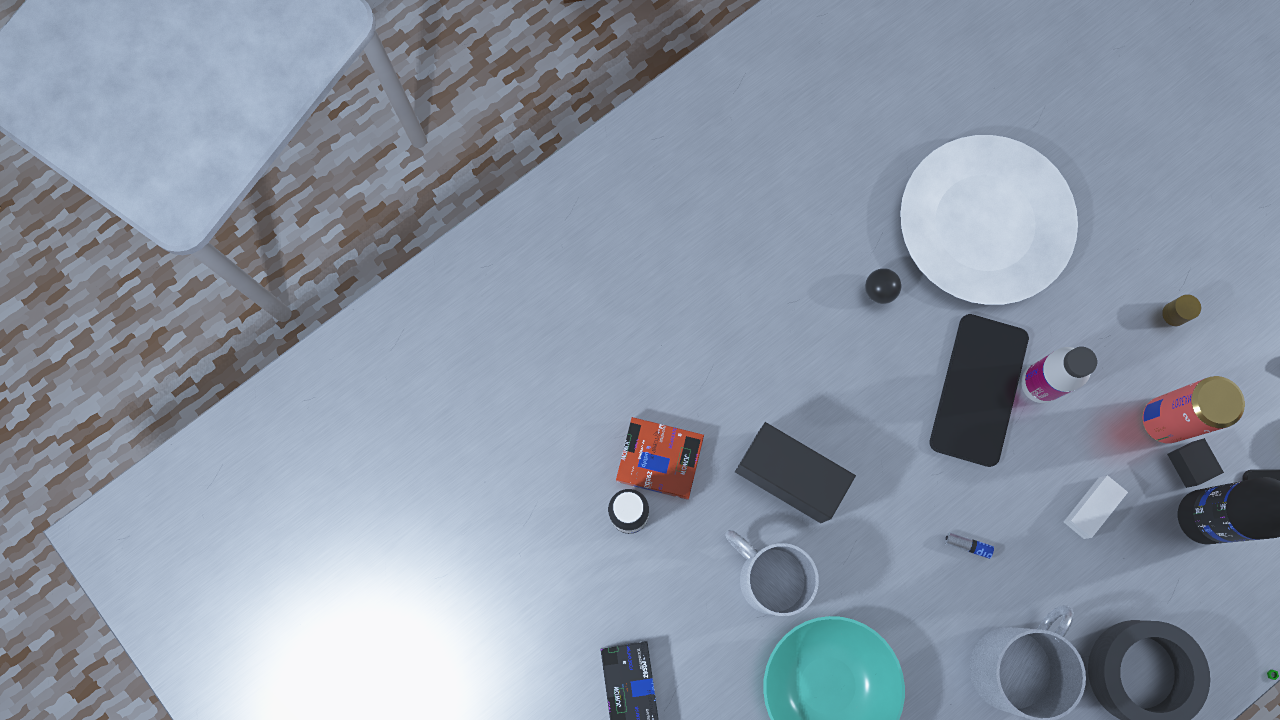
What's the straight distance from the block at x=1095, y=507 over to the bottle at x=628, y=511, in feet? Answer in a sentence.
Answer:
It's about 1.7 feet.
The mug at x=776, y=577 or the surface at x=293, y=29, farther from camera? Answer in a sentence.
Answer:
The surface at x=293, y=29 is the more distant one.
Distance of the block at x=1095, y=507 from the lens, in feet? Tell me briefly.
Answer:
Around 4.4 feet.
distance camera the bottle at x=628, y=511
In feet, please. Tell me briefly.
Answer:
Approximately 4.1 feet.
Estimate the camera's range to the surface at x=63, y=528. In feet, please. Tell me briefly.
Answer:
4.4 feet, roughly.
